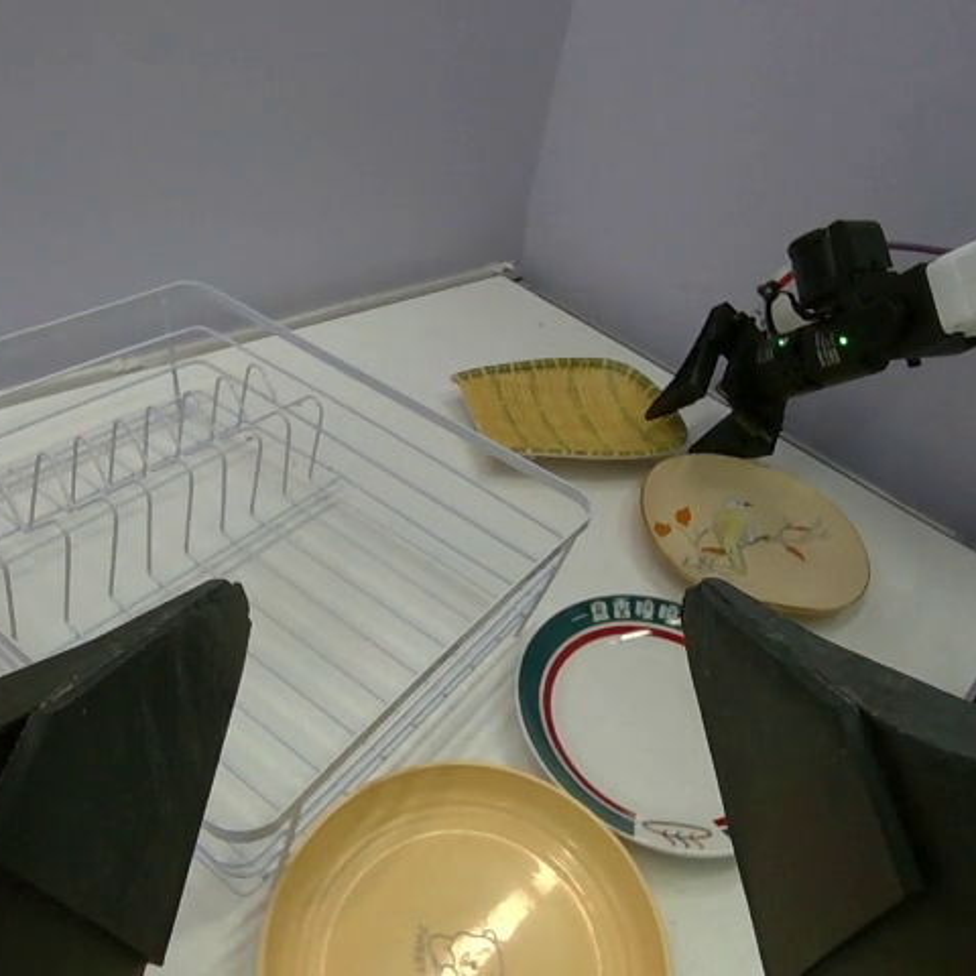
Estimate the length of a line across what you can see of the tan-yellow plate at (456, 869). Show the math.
True size ≈ 18.5 cm
Opposite edges: (285, 870), (637, 870)
Size in pixels = 637 − 285 = 352 px
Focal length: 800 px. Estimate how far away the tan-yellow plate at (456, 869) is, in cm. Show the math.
Depth = focal length × true size ÷ size in pixels = 800 × 18.5 ÷ 352 = 42.0 cm
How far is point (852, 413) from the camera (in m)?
0.850
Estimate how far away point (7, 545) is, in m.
0.555
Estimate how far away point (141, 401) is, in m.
0.707
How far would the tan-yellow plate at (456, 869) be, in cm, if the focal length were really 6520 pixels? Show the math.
Depth = focal length × true size ÷ size in pixels = 6520 × 18.5 ÷ 352 = 342.7 cm
